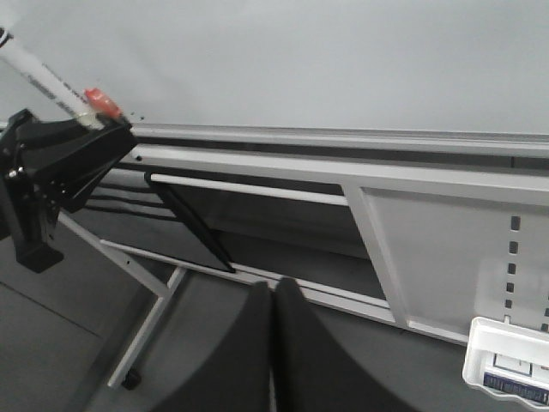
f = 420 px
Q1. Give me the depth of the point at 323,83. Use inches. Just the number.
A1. 12.3

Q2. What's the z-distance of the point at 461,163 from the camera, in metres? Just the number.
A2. 0.340

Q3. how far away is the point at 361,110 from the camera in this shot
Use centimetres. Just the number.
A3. 31.9

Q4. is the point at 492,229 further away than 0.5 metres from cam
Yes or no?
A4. no

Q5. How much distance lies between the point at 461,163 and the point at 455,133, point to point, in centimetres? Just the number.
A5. 4.8

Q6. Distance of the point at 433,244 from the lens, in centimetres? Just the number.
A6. 45.0

